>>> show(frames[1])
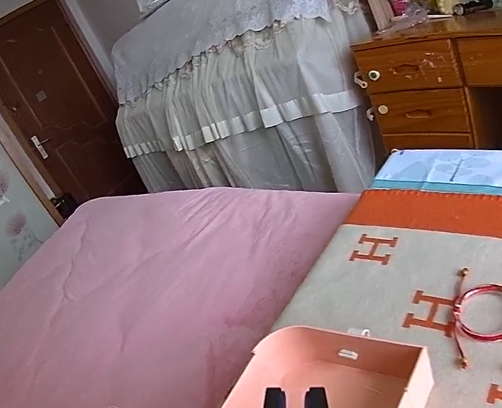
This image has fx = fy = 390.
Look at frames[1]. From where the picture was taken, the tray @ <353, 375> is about 0.28m away.
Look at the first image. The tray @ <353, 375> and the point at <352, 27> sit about 1.32m from each other.
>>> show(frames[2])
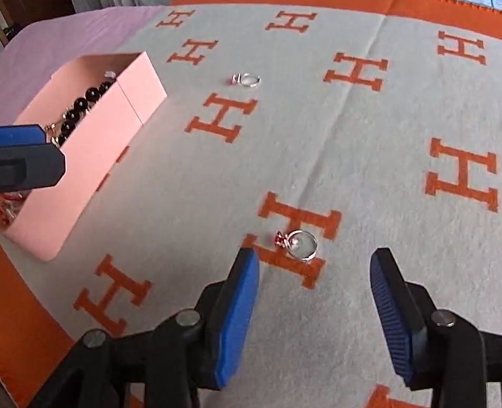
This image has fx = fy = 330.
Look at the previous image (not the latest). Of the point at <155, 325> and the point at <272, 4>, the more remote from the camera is the point at <272, 4>.
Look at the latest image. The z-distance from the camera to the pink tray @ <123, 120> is 0.24m.
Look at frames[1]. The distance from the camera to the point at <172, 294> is 0.76m.
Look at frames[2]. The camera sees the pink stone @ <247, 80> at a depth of 0.25m.
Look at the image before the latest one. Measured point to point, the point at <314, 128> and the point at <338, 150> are 0.11m apart.
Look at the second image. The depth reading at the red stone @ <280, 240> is 0.17m.
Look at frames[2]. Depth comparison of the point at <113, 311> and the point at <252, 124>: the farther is the point at <252, 124>.
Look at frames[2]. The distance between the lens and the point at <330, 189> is 0.18m.
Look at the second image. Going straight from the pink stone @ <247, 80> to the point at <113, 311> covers 0.20m.
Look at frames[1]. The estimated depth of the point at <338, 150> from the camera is 1.35m.
